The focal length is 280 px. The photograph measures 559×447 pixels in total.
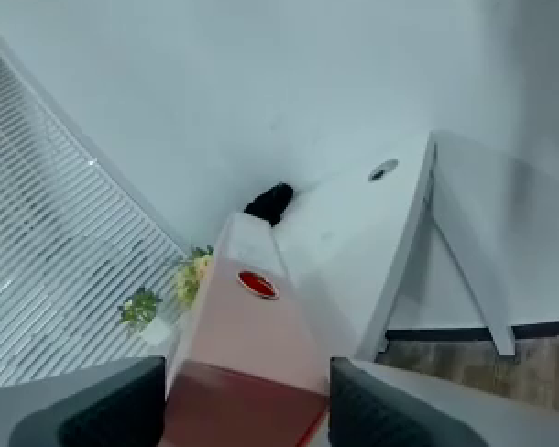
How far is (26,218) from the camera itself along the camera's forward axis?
56.8 centimetres

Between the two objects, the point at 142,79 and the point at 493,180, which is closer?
the point at 493,180

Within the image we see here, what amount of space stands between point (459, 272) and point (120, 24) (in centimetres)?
124.7

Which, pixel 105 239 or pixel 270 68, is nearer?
pixel 270 68

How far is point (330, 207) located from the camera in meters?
0.576

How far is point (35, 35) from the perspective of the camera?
2.024 ft

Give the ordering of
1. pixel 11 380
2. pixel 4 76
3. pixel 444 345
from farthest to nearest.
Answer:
pixel 444 345, pixel 4 76, pixel 11 380

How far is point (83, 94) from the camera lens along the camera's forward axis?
68.8 cm

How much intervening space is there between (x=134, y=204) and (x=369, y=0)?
29.24 inches

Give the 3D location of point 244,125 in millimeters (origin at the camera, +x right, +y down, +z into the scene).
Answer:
(-94, -274, 742)

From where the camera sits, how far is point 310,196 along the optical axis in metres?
0.730

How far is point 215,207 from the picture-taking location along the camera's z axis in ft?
2.827

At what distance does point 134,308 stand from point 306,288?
0.434 m

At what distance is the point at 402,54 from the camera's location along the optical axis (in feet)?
1.473

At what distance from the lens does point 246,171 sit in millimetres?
863

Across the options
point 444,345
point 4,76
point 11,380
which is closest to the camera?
point 11,380

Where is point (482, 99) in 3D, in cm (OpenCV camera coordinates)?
(37.3, -22.0, 42.8)

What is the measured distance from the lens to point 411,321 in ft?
3.097

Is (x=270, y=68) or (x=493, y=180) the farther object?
(x=270, y=68)

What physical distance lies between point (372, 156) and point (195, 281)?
523 millimetres

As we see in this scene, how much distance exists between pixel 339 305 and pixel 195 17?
71.1 centimetres

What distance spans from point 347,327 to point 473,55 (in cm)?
48.5

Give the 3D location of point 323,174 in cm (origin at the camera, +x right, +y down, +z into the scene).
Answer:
(11.7, -12.8, 72.8)
